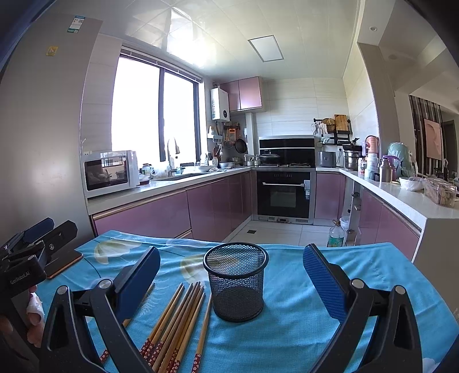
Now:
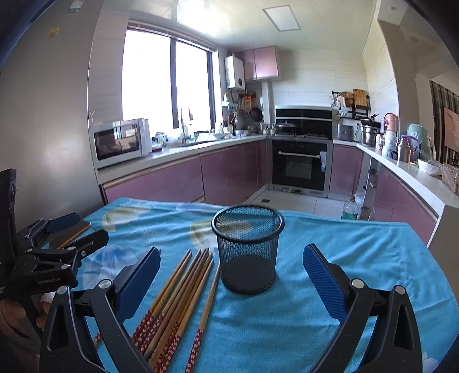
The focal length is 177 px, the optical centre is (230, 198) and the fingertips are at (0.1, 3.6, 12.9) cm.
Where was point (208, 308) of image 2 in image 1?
[203, 336]
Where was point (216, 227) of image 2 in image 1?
[207, 264]
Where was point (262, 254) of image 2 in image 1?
[250, 286]
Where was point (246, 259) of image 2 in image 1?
[235, 290]
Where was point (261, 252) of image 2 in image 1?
[249, 285]
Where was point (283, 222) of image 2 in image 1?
[268, 257]
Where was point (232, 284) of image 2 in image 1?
[223, 313]
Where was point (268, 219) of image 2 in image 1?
[253, 255]
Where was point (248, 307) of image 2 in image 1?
[240, 333]
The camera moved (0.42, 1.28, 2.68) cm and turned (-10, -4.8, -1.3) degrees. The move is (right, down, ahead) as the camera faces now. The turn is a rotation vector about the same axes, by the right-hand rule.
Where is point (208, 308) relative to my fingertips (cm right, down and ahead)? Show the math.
Match in image 1: (203, 336)
Lens distortion: too large to triangulate
Estimated depth: about 19.2 cm
Right of the camera: about -2.8 cm
Down from the camera: about 14.0 cm
Offset = (right, down, depth) - fingertips = (-2.8, 14.0, 19.2) - (0.1, 3.6, 12.9) = (-2.9, 10.4, 6.3) cm
Between the fingers? no
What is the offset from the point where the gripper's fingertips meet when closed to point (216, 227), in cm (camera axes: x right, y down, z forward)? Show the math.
Match in image 1: (207, 264)
Lens distortion: small
Corrected for the turn = (207, 264) rotated by (10, 4.8, 1.3) degrees = (222, 230)
Shift in x = 222 - 216 = 6 px, too small to triangulate
Estimated depth: about 21.3 cm
Right of the camera = (x - centre x) * depth / focal length = (216 - 230) * 21.3 / 177 = -1.7 cm
Down from the camera = (y - centre y) * depth / focal length = (227 - 198) * 21.3 / 177 = 3.5 cm
Offset = (right, down, depth) - fingertips = (-1.7, 3.5, 21.3) - (0.1, 3.6, 12.9) = (-1.8, -0.1, 8.4) cm
Between the fingers? no
